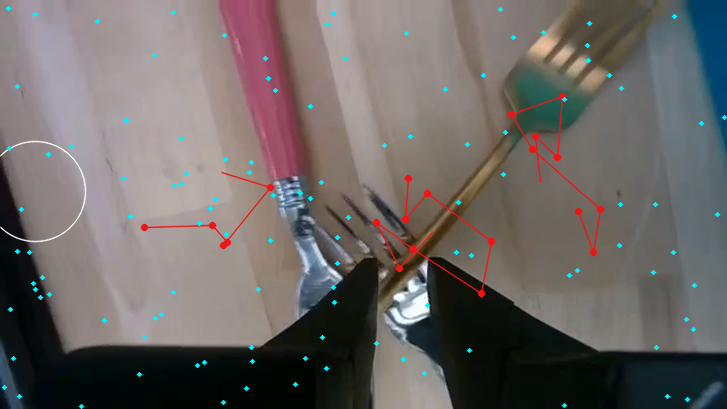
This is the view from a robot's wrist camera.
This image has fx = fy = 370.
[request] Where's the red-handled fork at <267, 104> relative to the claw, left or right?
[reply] left
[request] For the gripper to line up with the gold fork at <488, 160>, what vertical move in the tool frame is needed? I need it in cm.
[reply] up 2.9
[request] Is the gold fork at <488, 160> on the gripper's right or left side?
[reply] right
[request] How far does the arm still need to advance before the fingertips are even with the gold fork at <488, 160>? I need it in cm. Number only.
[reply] 2.2
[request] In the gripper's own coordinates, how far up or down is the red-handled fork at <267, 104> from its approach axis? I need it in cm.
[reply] up 4.6
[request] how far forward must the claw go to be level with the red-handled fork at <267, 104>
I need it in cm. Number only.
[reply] 3.3
